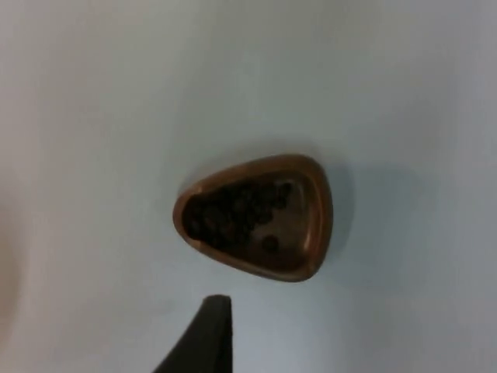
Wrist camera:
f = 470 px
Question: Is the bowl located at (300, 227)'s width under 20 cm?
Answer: Yep.

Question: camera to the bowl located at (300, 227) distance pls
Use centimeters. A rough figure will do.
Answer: 29 cm.

